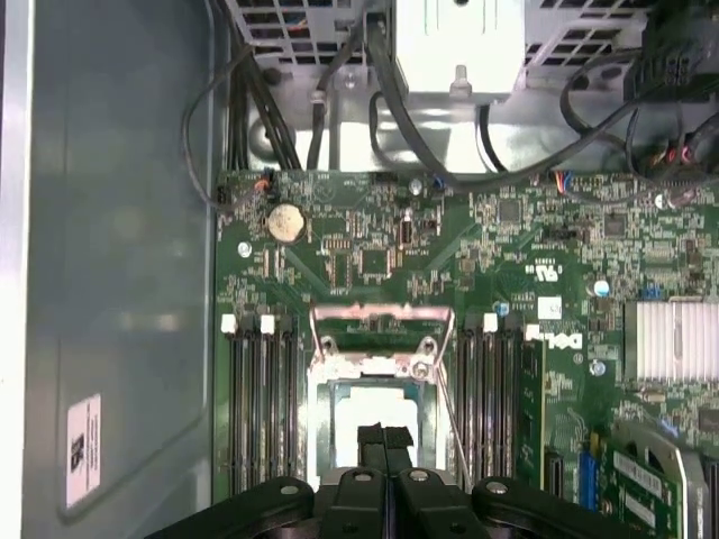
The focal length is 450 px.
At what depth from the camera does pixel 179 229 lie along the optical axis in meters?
0.206

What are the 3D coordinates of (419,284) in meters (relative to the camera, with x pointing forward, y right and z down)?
(0.247, 0.033, 0.005)

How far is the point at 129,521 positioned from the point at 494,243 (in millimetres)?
212

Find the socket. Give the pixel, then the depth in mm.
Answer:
[322, 410], 245 mm

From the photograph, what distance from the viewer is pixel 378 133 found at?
0.262 meters

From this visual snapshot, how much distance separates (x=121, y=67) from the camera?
0.156 meters

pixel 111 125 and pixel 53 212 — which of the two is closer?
pixel 53 212

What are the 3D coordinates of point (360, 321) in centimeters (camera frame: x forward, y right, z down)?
(24.7, 0.0, 2.6)

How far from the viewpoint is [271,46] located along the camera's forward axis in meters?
0.236

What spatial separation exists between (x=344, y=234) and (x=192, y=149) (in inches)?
3.50

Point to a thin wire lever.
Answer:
(452, 418)

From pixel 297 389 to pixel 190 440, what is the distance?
2.34 inches

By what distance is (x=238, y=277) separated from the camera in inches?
9.79

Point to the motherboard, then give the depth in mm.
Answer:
[371, 258], 247 mm

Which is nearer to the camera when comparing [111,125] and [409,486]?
[409,486]

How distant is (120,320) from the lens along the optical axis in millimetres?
158

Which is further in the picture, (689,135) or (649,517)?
(689,135)

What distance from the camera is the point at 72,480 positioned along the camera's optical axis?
0.133 meters

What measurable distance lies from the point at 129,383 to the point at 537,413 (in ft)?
0.596

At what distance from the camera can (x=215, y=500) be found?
0.247m
